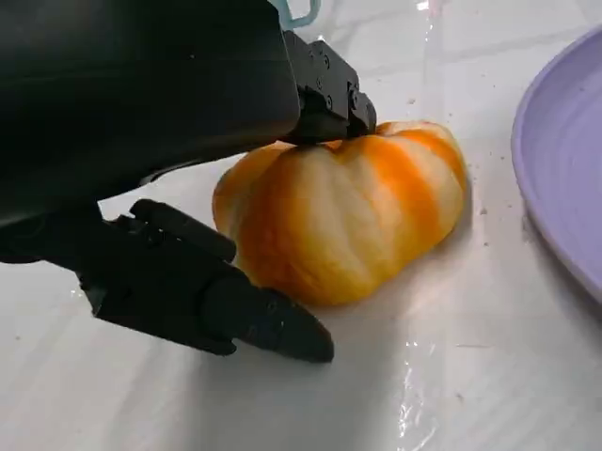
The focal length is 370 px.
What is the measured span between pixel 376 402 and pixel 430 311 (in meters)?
0.036

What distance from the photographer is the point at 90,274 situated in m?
0.075

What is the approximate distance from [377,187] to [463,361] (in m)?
0.061

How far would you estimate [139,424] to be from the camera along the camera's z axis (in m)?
0.136

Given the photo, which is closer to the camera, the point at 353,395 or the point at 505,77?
the point at 353,395

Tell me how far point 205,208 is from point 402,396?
0.484ft

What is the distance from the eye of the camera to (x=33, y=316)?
0.199 metres

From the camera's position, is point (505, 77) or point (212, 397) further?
point (505, 77)

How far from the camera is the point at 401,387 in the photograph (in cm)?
11.5

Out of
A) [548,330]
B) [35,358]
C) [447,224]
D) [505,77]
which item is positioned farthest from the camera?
[505,77]

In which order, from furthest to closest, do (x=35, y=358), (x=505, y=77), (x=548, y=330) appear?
(x=505, y=77), (x=35, y=358), (x=548, y=330)

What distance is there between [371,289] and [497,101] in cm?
13.1

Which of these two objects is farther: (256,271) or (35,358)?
(35,358)

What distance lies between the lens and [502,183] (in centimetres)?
15.4

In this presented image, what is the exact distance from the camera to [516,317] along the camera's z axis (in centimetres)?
11.8

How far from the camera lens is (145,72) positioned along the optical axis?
6.0 centimetres

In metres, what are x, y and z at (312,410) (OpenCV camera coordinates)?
(0.002, 0.060, 0.119)

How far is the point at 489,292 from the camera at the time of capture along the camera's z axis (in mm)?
126

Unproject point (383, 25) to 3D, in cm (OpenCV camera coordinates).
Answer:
(6.2, -16.2, 29.4)

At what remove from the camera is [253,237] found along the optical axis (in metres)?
0.127

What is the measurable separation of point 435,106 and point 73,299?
0.223 m

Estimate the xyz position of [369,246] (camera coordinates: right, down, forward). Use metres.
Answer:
(0.021, 0.006, 0.122)

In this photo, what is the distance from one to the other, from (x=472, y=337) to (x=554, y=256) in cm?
4.2
